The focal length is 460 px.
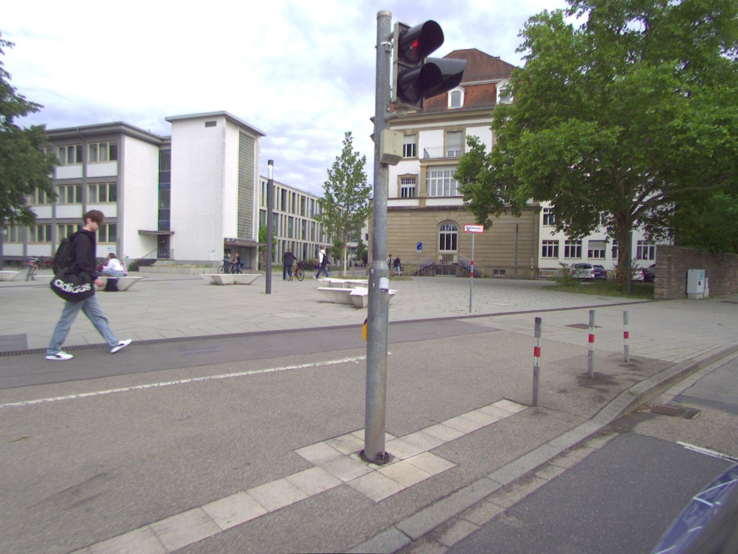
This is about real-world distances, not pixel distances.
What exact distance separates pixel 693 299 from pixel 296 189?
62048mm

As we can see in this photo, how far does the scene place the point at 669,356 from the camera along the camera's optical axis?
7691 millimetres

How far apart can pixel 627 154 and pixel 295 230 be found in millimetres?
59161

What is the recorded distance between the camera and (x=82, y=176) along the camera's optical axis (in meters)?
36.3

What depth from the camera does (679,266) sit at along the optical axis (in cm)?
2116

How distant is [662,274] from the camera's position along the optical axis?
20.5 meters

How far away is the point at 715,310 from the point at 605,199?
8615 millimetres

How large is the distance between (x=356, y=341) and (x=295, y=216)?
227 feet

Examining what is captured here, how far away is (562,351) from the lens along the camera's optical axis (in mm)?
7770

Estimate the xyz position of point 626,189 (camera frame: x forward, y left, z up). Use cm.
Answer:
(2574, -1388, 453)

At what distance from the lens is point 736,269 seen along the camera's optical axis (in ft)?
92.7

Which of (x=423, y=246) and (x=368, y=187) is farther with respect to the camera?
(x=423, y=246)

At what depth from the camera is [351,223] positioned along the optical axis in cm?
3124

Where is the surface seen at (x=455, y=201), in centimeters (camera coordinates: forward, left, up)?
(4049, -746, 630)

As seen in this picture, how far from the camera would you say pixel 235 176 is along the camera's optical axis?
130 ft

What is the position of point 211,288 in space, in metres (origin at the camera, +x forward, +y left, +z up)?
(15.83, 5.58, -0.40)

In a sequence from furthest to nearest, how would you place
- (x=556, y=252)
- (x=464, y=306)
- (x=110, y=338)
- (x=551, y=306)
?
(x=556, y=252) > (x=551, y=306) > (x=464, y=306) > (x=110, y=338)

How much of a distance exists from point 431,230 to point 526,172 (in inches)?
734

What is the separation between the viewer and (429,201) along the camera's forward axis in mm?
41140

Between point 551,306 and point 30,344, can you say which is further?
point 551,306

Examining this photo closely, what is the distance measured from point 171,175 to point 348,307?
32.3 meters

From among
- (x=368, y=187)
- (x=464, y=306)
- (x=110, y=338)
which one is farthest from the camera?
(x=368, y=187)

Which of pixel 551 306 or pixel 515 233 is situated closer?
pixel 551 306
